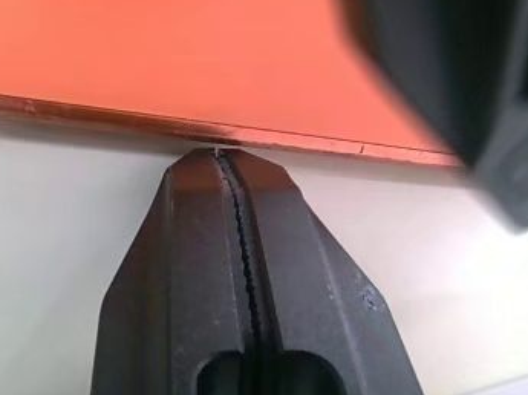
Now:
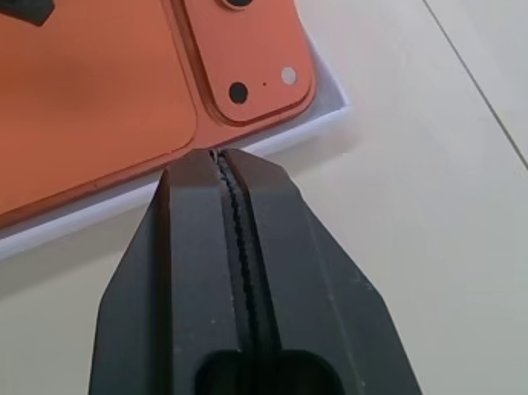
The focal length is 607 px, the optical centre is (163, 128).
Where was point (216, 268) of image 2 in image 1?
on the gripper
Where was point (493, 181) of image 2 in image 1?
out of view
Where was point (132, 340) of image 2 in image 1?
on the gripper
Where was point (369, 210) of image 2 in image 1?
out of view
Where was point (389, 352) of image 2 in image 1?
on the gripper
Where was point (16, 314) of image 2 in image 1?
out of view
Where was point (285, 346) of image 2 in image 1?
on the gripper
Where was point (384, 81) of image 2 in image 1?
out of view
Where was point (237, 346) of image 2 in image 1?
on the gripper
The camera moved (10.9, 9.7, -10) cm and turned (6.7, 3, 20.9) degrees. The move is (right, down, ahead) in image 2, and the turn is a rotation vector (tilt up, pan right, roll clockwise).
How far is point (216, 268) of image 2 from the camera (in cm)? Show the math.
Same point in image 1: it moves with the camera, so can't triangulate
Estimated depth ≈ 6.6 cm
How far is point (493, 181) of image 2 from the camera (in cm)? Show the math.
Same point in image 1: out of view, so can't triangulate
Estimated depth ≈ 23.5 cm
